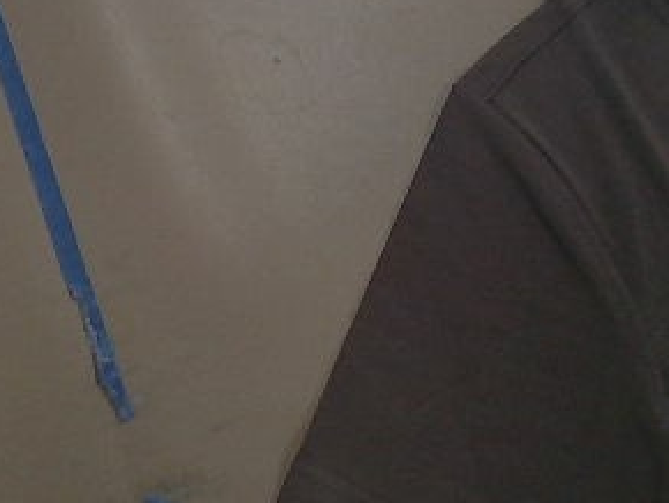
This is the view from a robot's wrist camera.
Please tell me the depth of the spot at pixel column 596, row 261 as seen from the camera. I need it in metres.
0.492 m

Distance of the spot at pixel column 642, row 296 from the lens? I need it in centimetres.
49.2 cm

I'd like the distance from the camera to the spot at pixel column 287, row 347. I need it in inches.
17.3 in

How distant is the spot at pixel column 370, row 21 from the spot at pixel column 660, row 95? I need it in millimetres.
147 mm

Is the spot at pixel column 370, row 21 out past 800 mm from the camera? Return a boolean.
false

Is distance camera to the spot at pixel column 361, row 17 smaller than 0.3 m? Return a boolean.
false

